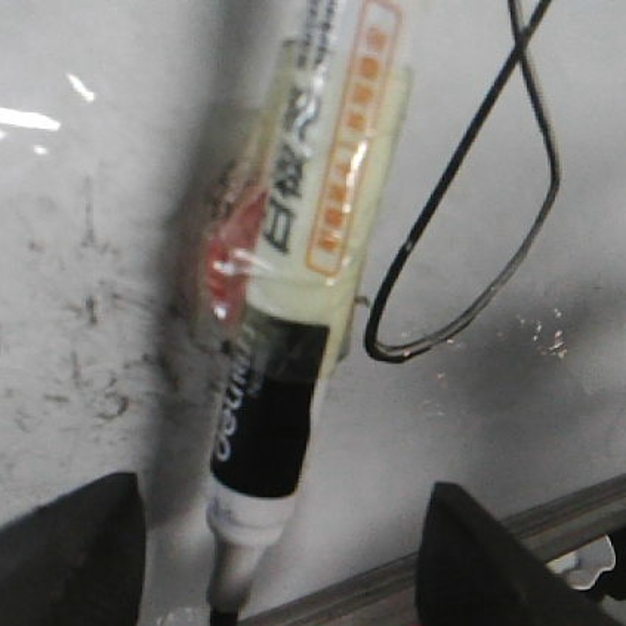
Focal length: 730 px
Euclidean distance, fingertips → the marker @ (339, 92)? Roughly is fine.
7 cm
